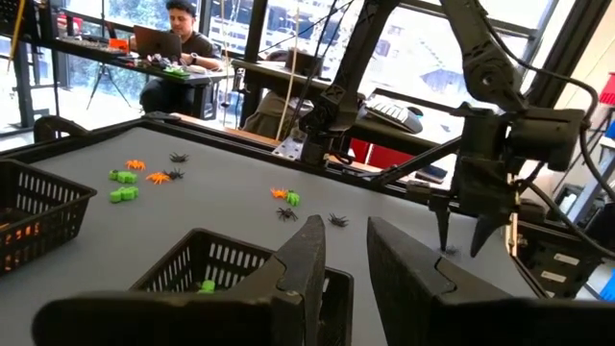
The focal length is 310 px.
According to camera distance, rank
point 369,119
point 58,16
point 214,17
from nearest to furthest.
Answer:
point 369,119 → point 58,16 → point 214,17

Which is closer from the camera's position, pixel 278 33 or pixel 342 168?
pixel 342 168

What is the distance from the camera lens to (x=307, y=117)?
0.626m

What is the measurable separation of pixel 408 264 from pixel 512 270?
0.513m

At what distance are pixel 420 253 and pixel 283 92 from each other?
1013 millimetres

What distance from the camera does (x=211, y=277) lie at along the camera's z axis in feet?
0.977

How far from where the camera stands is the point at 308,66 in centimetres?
105.8

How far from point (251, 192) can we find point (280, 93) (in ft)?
2.033

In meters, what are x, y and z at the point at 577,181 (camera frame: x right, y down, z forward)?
(2.465, 0.044, 2.848)

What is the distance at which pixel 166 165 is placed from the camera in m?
0.517

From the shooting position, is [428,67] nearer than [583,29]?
No

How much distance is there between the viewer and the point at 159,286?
0.242 meters

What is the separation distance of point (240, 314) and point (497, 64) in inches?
18.49

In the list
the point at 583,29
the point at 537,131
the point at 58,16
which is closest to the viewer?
the point at 537,131

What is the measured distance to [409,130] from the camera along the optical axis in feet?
3.302

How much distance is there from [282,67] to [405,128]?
0.473m

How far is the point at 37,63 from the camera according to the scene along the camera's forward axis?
2312mm

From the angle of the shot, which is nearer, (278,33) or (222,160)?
(222,160)

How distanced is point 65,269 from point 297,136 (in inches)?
22.40

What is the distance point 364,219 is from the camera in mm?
512

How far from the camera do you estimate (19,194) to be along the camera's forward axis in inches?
12.68

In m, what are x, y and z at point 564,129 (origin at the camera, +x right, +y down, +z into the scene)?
(0.301, -0.056, 0.365)

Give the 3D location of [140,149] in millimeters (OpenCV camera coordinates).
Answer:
(-303, -48, 553)
